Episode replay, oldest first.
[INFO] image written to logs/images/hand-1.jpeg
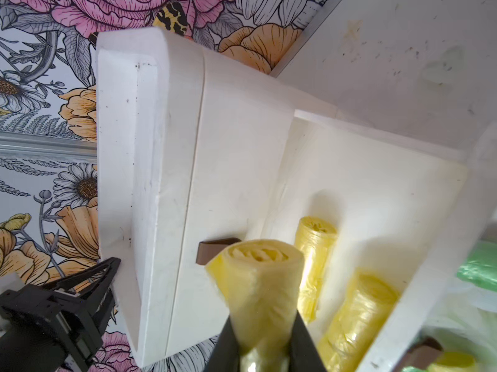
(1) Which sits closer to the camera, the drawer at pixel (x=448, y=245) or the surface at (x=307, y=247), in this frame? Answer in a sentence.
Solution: Looking at the drawer at pixel (x=448, y=245) and the surface at (x=307, y=247), what sits nearer the lens is the drawer at pixel (x=448, y=245).
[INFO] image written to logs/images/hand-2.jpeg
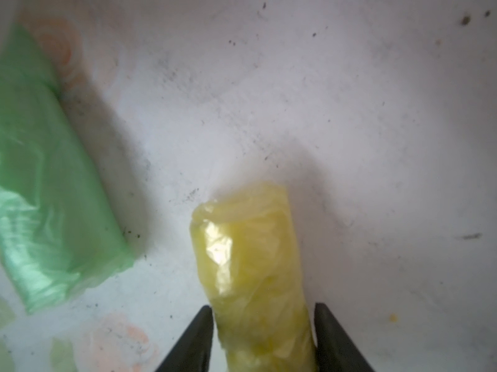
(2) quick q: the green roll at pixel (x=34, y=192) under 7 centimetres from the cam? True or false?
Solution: false
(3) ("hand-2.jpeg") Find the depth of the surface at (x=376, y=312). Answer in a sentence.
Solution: Seen from the camera, the surface at (x=376, y=312) lies at a depth of 9.7 centimetres.
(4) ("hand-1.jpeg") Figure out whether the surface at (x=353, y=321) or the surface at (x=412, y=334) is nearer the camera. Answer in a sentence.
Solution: Depth-wise, of the surface at (x=412, y=334) and the surface at (x=353, y=321), the nearer is the surface at (x=412, y=334).
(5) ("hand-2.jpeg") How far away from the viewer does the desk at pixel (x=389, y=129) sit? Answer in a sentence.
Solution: The range from the camera to the desk at pixel (x=389, y=129) is 9.4 centimetres.
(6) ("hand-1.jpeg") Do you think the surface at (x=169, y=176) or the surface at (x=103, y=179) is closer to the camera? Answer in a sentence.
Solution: Comparing the surface at (x=169, y=176) and the surface at (x=103, y=179), the smaller distance from the camera belongs to the surface at (x=169, y=176).
